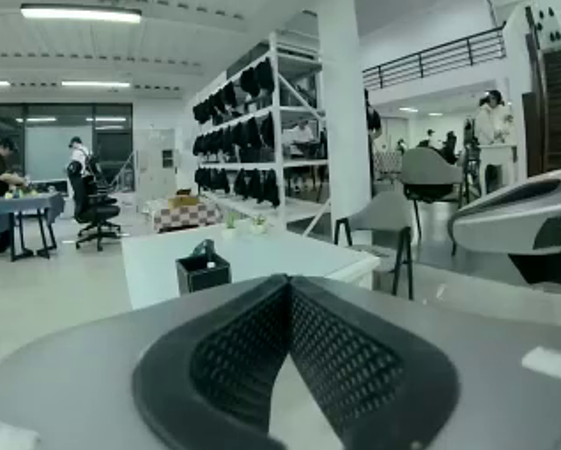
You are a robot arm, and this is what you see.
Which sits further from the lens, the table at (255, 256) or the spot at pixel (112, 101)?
the spot at pixel (112, 101)
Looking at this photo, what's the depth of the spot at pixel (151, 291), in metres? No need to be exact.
roughly 0.67 m
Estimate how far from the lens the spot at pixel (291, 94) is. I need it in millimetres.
roughly 1877 mm
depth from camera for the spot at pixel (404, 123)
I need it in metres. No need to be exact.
roughly 8.06 m
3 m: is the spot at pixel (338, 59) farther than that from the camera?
no
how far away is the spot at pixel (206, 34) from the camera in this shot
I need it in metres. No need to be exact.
roughly 2.95 m
